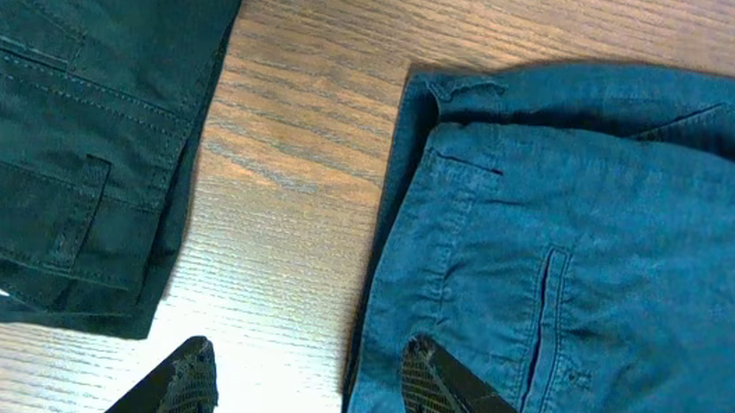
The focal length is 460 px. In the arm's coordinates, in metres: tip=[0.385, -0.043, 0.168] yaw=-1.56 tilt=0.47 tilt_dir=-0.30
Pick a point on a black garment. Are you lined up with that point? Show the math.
Black garment: at (14, 129)
Going straight down, the gripper lands at: (263, 250)
Gap right in the picture ≈ -0.113 m
Gap up in the picture ≈ 0.062 m
Picture right, in the arm's axes = (cos(yaw), sin(yaw)) = (cos(-1.56), sin(-1.56)) = (0.011, -1.000)
Picture up, in the arm's axes = (-sin(yaw), cos(yaw)) = (1.000, 0.011)
Move = gap right · picture right + gap up · picture up = -0.113 · (0.011, -1.000) + 0.062 · (1.000, 0.011) = (0.061, 0.114) m
New position = tip + move = (0.385, -0.043) + (0.061, 0.114) = (0.446, 0.071) m
Length of the move = √(0.061² + 0.114²) = 0.129 m
Lined up (within 0.02 m)? 0.129 ≥ 0.02, so no
